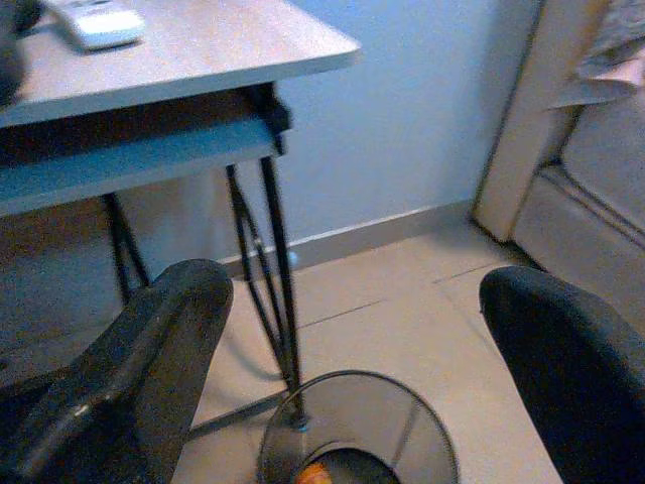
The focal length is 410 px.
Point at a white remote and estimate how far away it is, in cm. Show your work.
Pixel: (99, 24)
Endpoints: (61, 25), (144, 25)
Size in the image = 144 - 61 = 83 px
True size ≈ 6.0 cm
Depth = focal length × true size / size in the image = 410 × 6.0 / 83 = 29.6 cm
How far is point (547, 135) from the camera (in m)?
0.91
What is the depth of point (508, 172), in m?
1.03
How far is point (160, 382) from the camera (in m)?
0.07
